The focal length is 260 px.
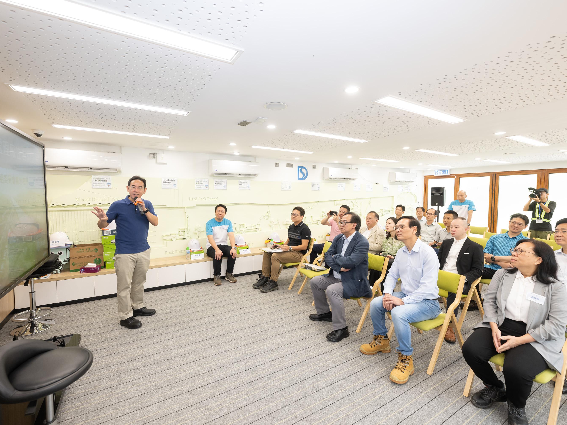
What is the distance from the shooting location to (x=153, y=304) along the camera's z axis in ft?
13.0

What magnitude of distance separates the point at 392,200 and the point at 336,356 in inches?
308

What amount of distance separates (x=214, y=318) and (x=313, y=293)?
1.40 m

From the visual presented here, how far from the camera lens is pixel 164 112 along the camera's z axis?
2.87 m

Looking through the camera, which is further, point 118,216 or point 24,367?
point 118,216

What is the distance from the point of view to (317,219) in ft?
24.9

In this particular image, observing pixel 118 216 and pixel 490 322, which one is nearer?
pixel 490 322

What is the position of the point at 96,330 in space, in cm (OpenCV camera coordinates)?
(-232, 146, 313)

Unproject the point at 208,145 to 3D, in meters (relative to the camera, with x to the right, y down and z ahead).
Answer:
(-1.39, -1.24, 4.79)

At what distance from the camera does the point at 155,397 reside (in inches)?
83.2

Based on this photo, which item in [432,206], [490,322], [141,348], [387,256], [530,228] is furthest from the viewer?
[432,206]

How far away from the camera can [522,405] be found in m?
1.93

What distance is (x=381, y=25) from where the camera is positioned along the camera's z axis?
152 centimetres

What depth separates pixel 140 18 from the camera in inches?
54.2

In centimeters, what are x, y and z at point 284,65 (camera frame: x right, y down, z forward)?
(0, -108, 193)

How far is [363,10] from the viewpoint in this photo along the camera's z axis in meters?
1.38

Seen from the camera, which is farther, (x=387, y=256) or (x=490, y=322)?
(x=387, y=256)

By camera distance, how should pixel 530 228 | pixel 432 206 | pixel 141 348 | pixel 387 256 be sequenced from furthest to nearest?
pixel 432 206, pixel 530 228, pixel 387 256, pixel 141 348

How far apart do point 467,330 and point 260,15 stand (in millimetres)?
3920

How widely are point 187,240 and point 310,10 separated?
16.1ft

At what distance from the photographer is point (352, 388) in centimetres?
230

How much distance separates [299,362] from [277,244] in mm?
2796

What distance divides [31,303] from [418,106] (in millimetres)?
5194
